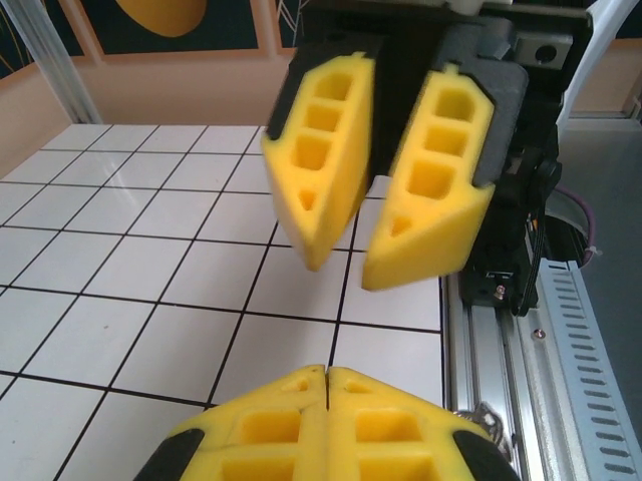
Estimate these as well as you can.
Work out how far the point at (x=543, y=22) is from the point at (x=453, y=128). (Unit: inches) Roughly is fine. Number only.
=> 2
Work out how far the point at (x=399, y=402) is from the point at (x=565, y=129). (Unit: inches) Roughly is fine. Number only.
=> 26
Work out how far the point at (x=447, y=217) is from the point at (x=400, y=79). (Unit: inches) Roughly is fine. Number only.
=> 3
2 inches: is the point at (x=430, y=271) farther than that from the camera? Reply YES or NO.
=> YES
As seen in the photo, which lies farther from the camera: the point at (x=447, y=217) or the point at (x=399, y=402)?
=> point at (x=447, y=217)
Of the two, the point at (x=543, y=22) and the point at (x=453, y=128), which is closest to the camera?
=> point at (x=453, y=128)
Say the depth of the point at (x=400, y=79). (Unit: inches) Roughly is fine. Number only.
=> 6
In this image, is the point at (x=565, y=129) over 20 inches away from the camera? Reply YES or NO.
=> YES
